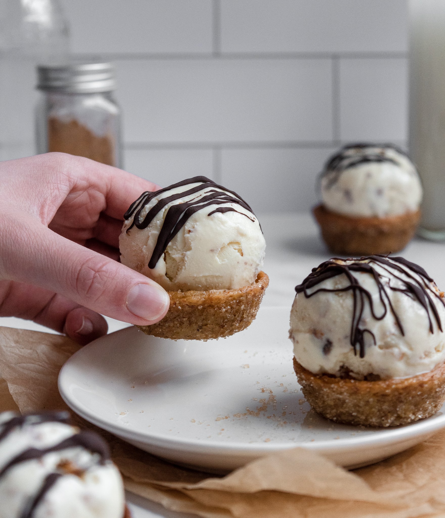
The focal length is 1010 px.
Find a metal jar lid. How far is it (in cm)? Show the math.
Position in the image: (76, 78)
Opposite edges: (38, 79), (114, 78)
Size in the image = sqrt((114 - 38)^2 + (79 - 78)^2) = 76 px
Physical size: about 5.2 cm
Depth = focal length * physical size / size in the image = 1010 * 5.2 / 76 = 69.1 cm
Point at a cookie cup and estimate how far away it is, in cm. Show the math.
Position in the image: (210, 311)
Opposite edges: (142, 330), (262, 297)
Size in the image = sqrt((262 - 142)^2 + (330 - 297)^2) = 124 px
Physical size: about 5.7 cm
Depth = focal length * physical size / size in the image = 1010 * 5.7 / 124 = 46.4 cm
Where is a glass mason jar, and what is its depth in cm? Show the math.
Position in the image: (79, 112)
Opposite edges: (60, 66), (99, 162)
Size in the image = sqrt((99 - 60)^2 + (162 - 66)^2) = 104 px
Physical size: about 7.2 cm
Depth = focal length * physical size / size in the image = 1010 * 7.2 / 104 = 69.9 cm
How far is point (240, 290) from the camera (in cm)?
46.6
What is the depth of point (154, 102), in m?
0.870
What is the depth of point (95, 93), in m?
0.715
